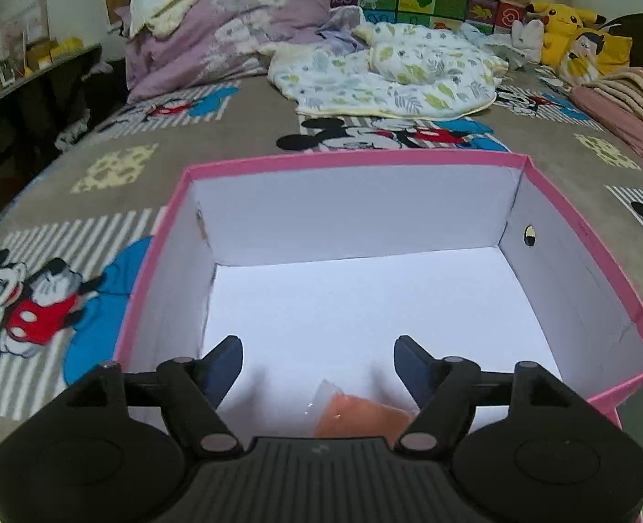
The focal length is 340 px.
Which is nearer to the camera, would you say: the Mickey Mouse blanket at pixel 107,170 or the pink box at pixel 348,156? pink box
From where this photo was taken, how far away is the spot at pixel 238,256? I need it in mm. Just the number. 306
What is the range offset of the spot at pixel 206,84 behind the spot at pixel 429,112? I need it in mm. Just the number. 263
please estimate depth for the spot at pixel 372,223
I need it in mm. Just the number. 289
